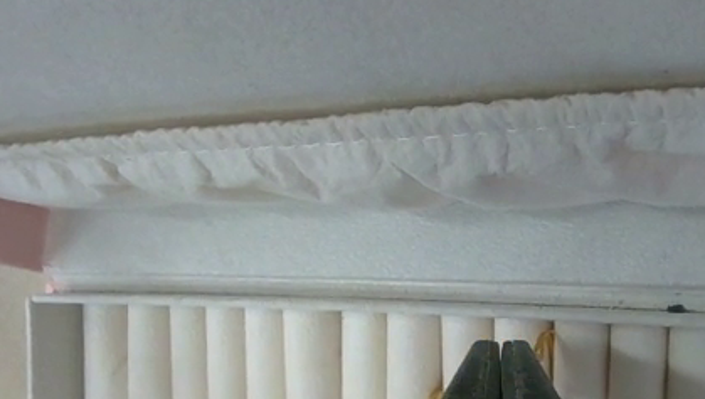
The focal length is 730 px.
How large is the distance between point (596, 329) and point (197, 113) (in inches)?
3.60

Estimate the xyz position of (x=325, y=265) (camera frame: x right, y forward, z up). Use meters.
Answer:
(-0.006, 0.174, -0.015)

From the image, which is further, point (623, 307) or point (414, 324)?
point (414, 324)

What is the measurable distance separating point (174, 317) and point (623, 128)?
0.490 ft

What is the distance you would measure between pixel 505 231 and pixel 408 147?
0.146ft

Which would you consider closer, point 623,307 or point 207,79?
point 207,79

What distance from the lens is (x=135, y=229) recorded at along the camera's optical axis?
0.204 metres

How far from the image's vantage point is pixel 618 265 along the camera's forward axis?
0.138 metres

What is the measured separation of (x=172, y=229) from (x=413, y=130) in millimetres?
102

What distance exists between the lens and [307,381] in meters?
0.189

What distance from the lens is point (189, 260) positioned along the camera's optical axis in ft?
0.639

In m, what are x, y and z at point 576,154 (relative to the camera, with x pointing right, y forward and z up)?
(0.033, 0.106, 0.007)

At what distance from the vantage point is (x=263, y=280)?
0.602 feet

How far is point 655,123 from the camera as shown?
9.6 centimetres

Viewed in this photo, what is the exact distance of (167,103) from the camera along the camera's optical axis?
0.420 feet

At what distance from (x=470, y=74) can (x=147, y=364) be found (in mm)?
151

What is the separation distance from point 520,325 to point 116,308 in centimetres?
11.8

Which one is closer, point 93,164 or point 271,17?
point 271,17

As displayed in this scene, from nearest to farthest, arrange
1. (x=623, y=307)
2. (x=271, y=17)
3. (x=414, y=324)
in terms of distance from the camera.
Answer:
(x=271, y=17)
(x=623, y=307)
(x=414, y=324)

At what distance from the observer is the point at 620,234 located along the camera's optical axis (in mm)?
138

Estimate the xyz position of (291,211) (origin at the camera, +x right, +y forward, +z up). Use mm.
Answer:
(-13, 177, -3)

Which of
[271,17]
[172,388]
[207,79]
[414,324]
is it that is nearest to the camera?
[271,17]

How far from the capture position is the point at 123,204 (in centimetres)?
19.1
